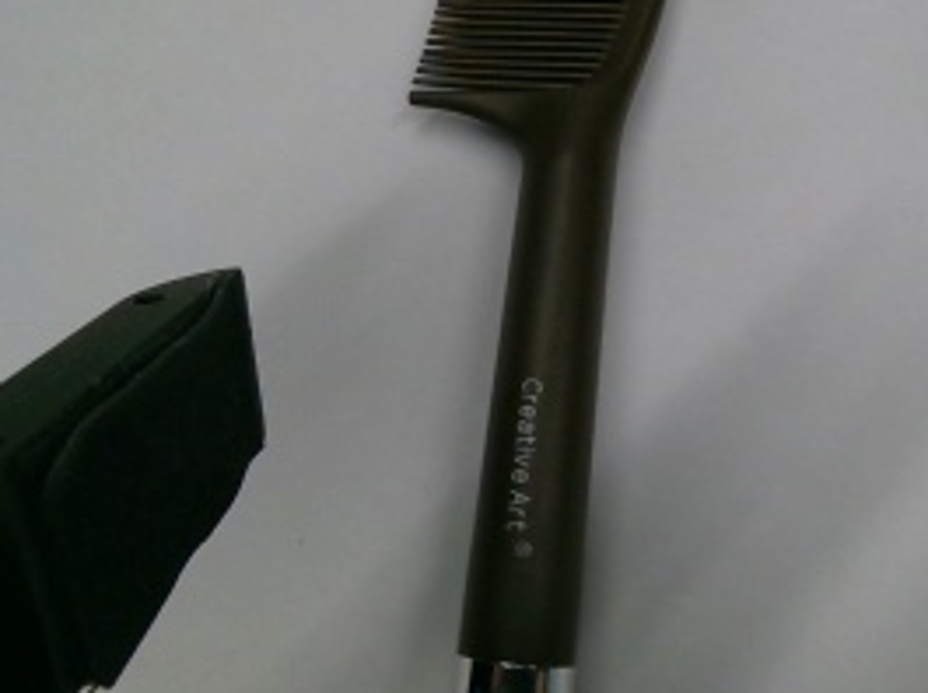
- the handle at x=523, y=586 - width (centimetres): 1.7
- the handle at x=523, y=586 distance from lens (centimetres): 11.6
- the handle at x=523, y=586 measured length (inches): 3.6
